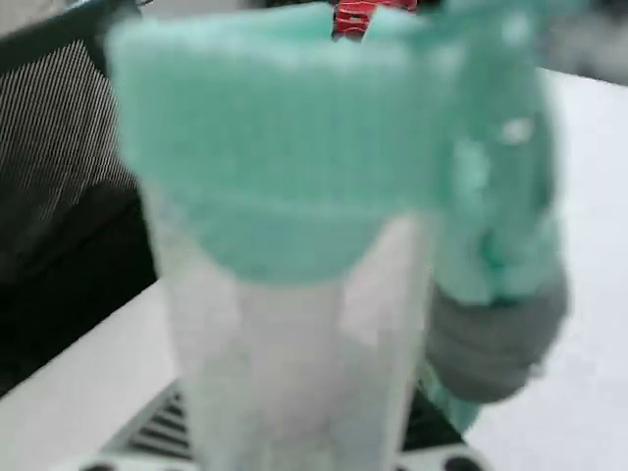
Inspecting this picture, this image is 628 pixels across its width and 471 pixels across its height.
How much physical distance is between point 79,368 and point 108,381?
1.74 inches

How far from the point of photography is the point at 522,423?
0.330 meters

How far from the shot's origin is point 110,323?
51.0 centimetres

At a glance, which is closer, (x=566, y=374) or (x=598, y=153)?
(x=566, y=374)

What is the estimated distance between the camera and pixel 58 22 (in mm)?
585

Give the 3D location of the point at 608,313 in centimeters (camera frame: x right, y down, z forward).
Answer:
(24.5, 6.5, 37.1)

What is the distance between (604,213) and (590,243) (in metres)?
0.045

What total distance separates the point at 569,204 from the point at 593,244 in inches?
2.28

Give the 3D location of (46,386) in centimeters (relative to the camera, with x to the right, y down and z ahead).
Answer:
(-28.5, 15.9, 47.1)

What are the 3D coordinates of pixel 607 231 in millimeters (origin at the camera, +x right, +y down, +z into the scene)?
(282, -5, 429)

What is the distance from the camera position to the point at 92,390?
1.493 feet

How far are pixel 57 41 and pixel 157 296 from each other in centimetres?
36.8

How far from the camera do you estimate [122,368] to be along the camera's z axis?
1.521ft

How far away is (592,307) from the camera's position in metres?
0.379

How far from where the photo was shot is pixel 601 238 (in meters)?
0.424

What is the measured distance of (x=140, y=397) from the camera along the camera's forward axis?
43.4cm

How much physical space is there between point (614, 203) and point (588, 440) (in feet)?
0.822

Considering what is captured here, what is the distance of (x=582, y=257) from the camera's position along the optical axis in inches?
16.34

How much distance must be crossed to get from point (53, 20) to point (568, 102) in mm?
687
